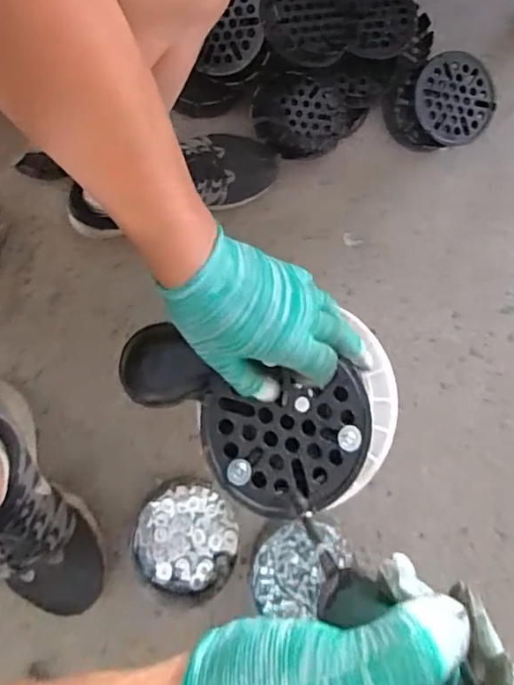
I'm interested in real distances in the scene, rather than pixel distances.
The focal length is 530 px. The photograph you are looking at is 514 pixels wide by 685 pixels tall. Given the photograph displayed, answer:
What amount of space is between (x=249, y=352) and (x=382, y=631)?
19.6 cm

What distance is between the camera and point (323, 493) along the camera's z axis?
0.472 meters

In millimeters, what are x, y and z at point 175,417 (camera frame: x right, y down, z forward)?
(-106, 78, 779)

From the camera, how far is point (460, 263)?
773mm

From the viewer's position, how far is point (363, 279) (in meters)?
0.763

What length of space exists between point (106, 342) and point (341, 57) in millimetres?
503

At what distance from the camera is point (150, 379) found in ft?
1.685

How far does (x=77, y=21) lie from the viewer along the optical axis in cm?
22.2

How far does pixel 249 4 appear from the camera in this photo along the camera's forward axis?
593mm

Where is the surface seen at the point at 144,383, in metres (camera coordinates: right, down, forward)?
(-0.100, 0.023, 0.515)

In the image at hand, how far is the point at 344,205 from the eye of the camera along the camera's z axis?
746mm

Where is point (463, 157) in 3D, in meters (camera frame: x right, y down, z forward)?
(0.320, -0.287, 0.755)

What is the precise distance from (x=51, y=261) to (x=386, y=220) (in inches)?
18.92

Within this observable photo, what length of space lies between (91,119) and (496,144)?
0.704 metres

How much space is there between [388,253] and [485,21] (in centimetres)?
41.0

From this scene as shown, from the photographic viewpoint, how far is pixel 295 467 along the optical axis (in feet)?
1.556

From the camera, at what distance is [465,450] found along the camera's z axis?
79.0cm

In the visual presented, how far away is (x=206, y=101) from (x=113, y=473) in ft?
1.667
